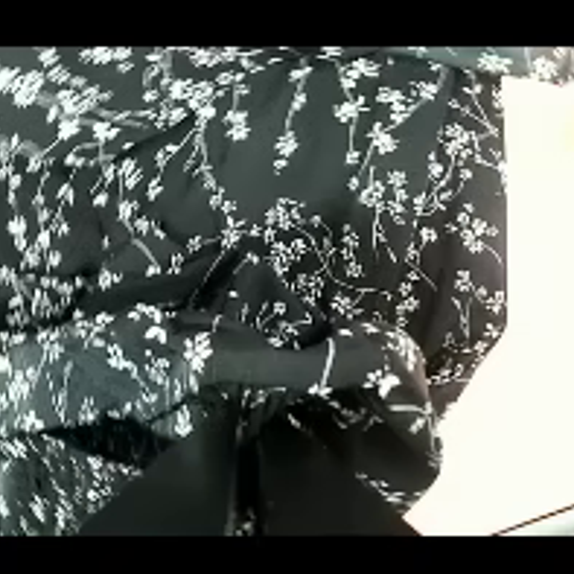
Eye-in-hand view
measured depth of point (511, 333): 31.5 cm
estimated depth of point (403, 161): 29.0 cm
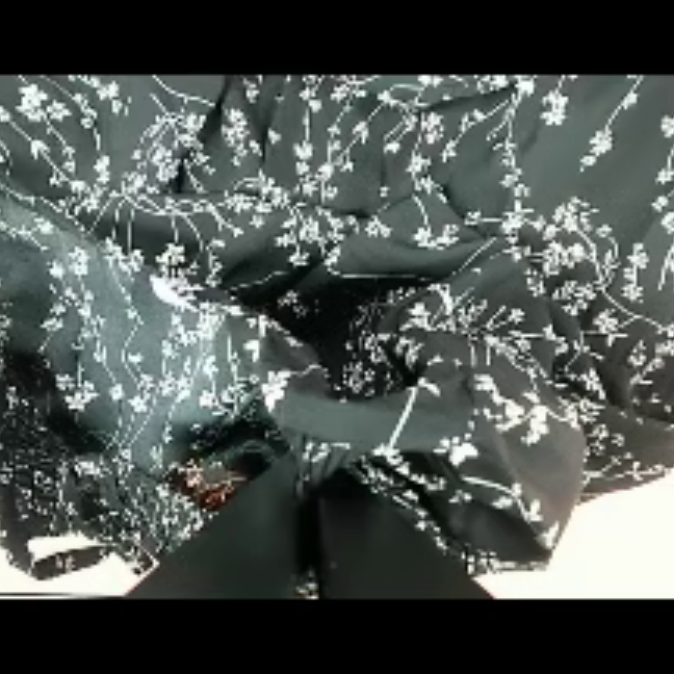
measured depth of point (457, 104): 29.8 cm
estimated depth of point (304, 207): 29.6 cm
